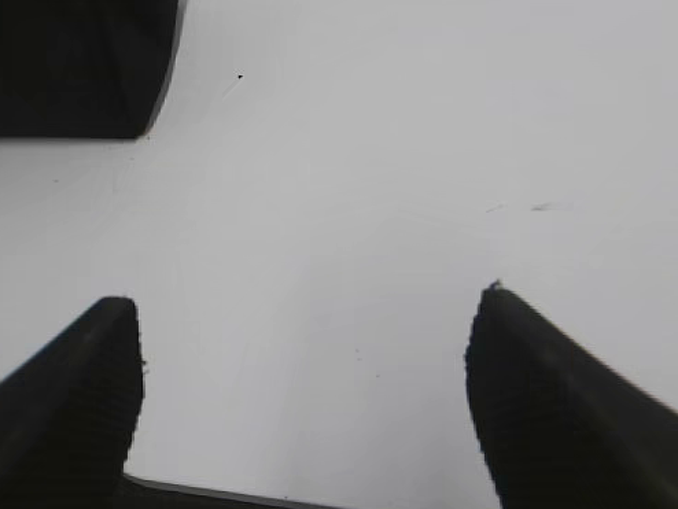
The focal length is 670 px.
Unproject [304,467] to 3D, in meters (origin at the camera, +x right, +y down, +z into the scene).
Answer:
(-0.017, 0.099, 0.322)

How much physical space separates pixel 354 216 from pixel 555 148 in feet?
0.44

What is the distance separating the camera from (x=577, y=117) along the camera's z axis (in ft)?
1.43

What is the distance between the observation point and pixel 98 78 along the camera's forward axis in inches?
15.24

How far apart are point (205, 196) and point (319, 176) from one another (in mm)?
70

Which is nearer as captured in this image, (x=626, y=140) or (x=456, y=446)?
(x=456, y=446)

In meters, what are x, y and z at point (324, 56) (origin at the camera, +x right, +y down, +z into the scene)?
(-0.010, -0.137, 0.460)

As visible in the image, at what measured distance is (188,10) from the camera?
1.587 feet

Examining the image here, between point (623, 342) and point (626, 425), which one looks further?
point (623, 342)

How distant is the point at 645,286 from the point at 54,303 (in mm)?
319

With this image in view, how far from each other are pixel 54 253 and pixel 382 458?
0.21 meters

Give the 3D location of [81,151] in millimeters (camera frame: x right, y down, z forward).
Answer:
(-162, -65, 417)

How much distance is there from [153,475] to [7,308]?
12.5 cm

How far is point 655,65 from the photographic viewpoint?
0.46 m

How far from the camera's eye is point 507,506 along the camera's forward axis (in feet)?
0.36

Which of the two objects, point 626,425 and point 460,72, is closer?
point 626,425

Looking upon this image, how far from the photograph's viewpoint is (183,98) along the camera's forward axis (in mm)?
440

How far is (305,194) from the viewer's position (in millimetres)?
402

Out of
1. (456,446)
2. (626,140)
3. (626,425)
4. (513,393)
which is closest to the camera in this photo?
(626,425)

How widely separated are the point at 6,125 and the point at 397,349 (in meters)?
0.28

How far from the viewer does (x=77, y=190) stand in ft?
1.32

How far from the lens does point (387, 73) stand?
0.45 m

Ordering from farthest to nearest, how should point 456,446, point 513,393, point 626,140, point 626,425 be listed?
point 626,140 > point 456,446 > point 513,393 > point 626,425
